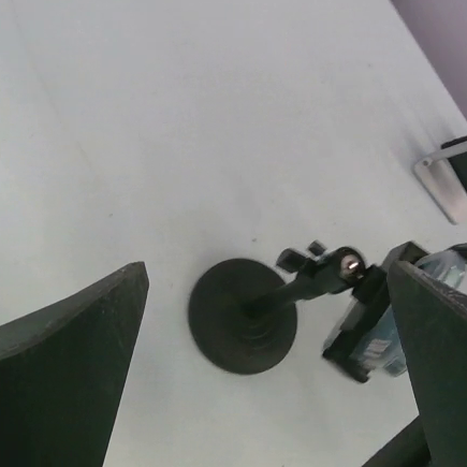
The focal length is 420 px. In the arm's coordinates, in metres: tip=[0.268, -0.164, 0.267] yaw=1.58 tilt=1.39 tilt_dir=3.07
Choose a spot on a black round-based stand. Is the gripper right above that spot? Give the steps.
Black round-based stand: at (244, 343)
Where the gripper would land: (137, 362)
Gap right in the picture ~ 0.093 m
Gap up in the picture ~ 0.022 m
Picture right, in the arm's axes = (cos(yaw), sin(yaw)) = (cos(1.58), sin(1.58)) = (-0.009, 1.000)
Picture up, in the arm's axes = (-sin(yaw), cos(yaw)) = (-1.000, -0.009)
Move = gap right * picture right + gap up * picture up = 0.093 * (-0.009, 1.000) + 0.022 * (-1.000, -0.009) = (-0.023, 0.093) m
Target = tip + move = (0.268, -0.164) + (-0.023, 0.093) = (0.245, -0.071) m
Length of the move = sqrt((-0.023)**2 + 0.093**2) = 0.096 m
Lined up (within 0.02 m)? 0.096 >= 0.02, so no
